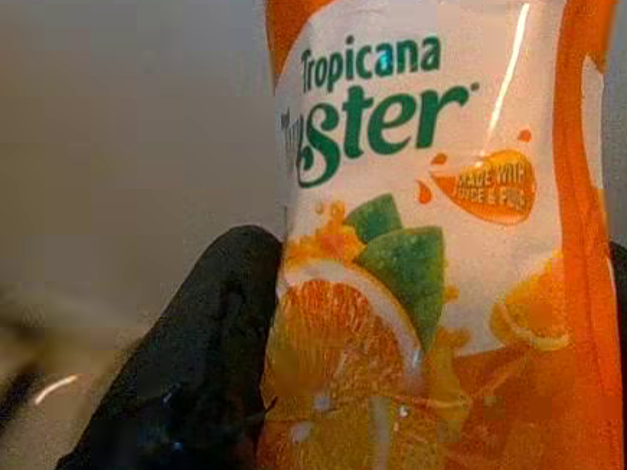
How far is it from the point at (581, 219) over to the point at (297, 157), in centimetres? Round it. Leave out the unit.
4
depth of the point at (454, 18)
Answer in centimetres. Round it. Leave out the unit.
7
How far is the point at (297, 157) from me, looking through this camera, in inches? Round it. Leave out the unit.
3
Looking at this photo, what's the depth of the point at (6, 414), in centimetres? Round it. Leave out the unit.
88
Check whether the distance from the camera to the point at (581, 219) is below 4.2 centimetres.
No
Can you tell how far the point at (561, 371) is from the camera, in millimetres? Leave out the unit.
62
